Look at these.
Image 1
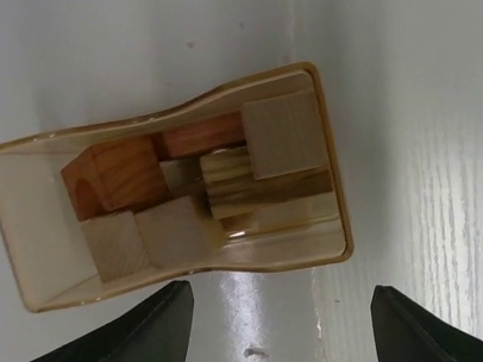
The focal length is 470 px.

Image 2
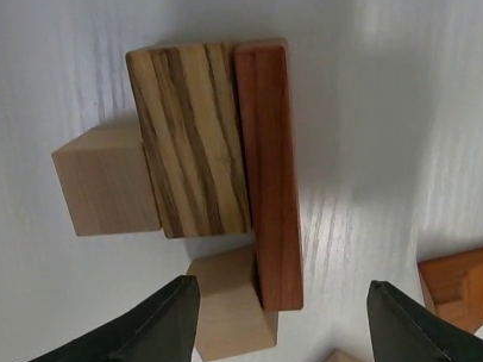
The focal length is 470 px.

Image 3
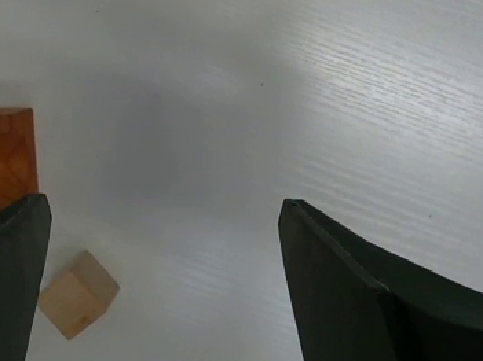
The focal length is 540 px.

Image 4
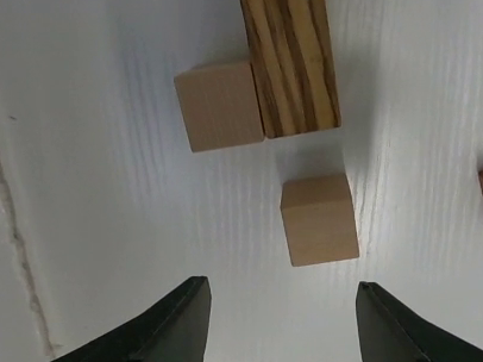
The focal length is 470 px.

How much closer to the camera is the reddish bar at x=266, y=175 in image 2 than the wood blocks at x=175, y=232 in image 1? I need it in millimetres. 71 mm.
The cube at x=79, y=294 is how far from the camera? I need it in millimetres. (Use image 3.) 286 mm.
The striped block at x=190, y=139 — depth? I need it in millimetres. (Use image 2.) 139 mm.
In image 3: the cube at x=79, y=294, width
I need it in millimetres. 40 mm.
